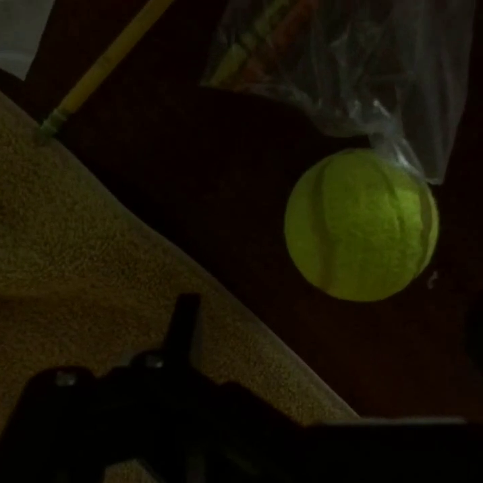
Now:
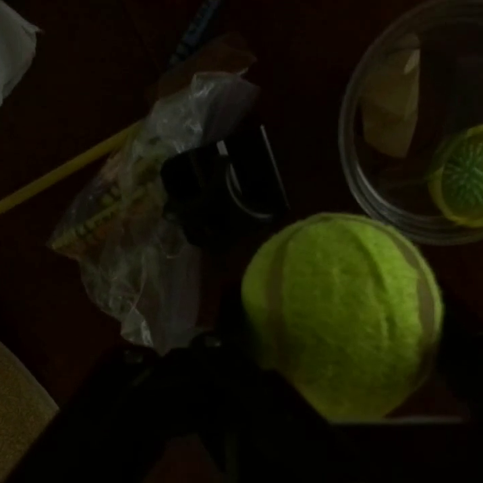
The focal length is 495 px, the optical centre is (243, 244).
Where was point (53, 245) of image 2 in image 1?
[213, 80]
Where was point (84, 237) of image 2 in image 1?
[257, 50]
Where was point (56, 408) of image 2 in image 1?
[258, 321]
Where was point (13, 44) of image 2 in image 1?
out of view
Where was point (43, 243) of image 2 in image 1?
[197, 83]
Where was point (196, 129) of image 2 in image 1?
out of view
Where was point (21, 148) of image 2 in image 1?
out of view
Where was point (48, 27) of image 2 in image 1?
out of view
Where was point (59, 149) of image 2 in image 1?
out of view
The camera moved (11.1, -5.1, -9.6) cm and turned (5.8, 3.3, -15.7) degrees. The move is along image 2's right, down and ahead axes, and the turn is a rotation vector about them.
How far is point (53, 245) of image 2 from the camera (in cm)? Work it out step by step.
In image 1: (213, 80)
Lens distortion: small
Without the rotation = (213, 80) rotated by (-5.8, -3.3, 15.7) degrees = (224, 127)
Parallax in x = 224 - 53 = 171 px
Pixels from centre = 224 - 243 = -19 px
Depth = (focal length × move right - pixels from centre × move ahead) / parallax = (495 × 11.1 - (-19) × (-9.6)) / 171 = (5494.5 - 182.4) / 171 = 5312.1 / 171 = 31.1 cm
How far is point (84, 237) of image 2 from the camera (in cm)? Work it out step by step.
In image 1: (257, 50)
Lens distortion: small
Without the rotation = (257, 50) rotated by (-5.8, -3.3, 15.7) degrees = (272, 112)
Parallax in x = 272 - 84 = 188 px
Pixels from centre = 272 - 243 = 29 px
Depth = (focal length × move right - pixels from centre × move ahead) / parallax = (495 × 11.1 - 29 × (-9.6)) / 188 = (5494.5 - (-278.4)) / 188 = 5772.9 / 188 = 30.7 cm
